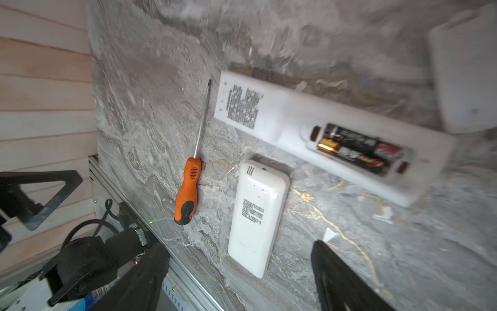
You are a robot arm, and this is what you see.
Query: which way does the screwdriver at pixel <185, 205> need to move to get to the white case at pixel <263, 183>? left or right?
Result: right
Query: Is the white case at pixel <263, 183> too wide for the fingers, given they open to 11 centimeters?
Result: no
